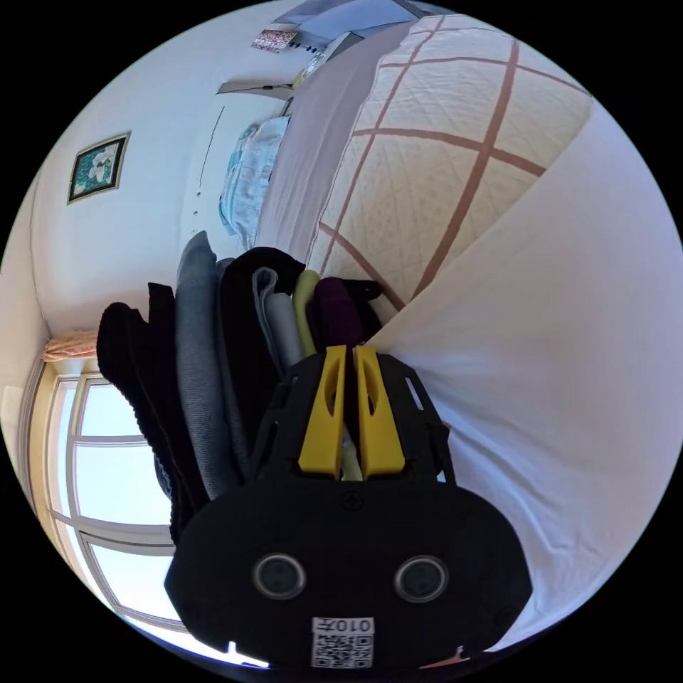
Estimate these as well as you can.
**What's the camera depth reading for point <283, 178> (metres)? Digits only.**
0.468

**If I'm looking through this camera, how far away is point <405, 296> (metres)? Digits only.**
0.170

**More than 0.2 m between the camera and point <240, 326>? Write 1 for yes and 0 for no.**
0

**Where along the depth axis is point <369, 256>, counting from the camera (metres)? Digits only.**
0.202

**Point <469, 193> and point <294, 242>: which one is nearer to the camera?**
point <469, 193>

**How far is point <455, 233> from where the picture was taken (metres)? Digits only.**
0.122

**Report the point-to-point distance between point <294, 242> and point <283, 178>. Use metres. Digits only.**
0.321

